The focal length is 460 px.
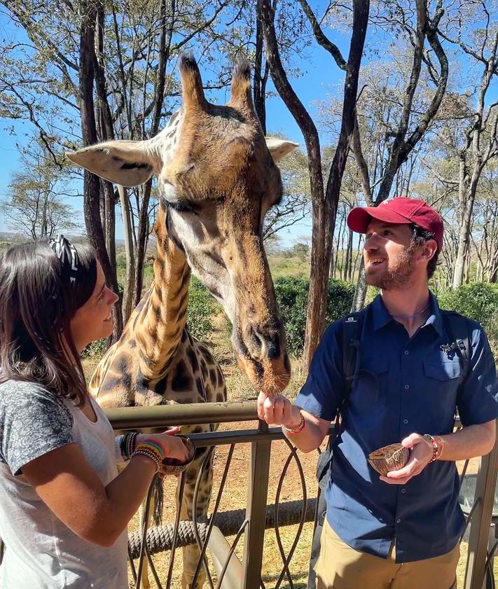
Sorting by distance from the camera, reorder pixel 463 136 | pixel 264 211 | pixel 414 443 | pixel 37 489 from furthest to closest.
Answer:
pixel 463 136 → pixel 264 211 → pixel 414 443 → pixel 37 489

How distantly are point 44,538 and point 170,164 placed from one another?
1.65m

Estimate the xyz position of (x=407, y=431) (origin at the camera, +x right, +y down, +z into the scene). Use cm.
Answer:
(60, 51, 173)

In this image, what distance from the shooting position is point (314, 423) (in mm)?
1809

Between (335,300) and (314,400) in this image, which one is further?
(335,300)

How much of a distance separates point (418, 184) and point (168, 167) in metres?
31.9

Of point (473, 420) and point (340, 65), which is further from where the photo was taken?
point (340, 65)

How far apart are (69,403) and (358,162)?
9896 millimetres

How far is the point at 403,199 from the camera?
188 centimetres

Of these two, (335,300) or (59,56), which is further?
(335,300)

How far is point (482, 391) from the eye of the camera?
1757 mm

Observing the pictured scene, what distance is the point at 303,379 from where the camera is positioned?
28.8 ft

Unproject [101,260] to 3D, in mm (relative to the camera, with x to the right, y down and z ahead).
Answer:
(-2305, -538, 7223)

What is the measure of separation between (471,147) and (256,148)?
61.0ft

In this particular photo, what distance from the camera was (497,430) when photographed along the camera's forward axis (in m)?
2.11

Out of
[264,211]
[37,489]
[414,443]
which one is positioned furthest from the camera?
[264,211]

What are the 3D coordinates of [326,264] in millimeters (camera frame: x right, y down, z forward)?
(1386, -537, 8219)

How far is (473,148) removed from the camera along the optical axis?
1634cm

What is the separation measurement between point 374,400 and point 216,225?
102 centimetres

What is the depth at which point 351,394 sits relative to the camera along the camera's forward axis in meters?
1.81

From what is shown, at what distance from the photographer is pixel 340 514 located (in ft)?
5.86

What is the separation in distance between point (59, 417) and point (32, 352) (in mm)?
192

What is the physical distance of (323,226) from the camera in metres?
8.18
